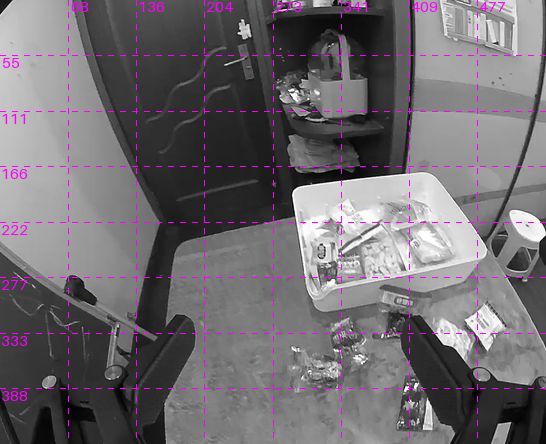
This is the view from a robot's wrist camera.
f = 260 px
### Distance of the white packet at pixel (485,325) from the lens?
Somewhere near 0.293 meters.

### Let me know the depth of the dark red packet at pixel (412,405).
It's 0.254 meters away.

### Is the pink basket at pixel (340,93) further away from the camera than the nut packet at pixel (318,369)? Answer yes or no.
Yes.

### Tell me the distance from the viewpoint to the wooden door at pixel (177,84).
The wooden door at pixel (177,84) sits about 1.152 meters away.

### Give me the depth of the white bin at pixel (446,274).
Its depth is about 0.348 meters.

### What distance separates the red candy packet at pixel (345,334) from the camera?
Somewhere near 0.345 meters.

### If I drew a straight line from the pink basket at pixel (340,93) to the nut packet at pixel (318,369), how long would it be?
My estimate is 0.836 meters.

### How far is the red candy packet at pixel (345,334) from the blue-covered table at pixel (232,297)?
Estimated: 0.212 meters.

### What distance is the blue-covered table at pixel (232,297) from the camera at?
0.460 meters, roughly.

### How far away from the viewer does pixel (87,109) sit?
0.977 meters or so.

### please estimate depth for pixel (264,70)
Approximately 1.139 meters.

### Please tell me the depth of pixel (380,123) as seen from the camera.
Roughly 0.812 meters from the viewpoint.

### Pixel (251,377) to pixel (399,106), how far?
They're about 0.793 meters apart.

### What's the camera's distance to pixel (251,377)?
The depth is 0.345 meters.

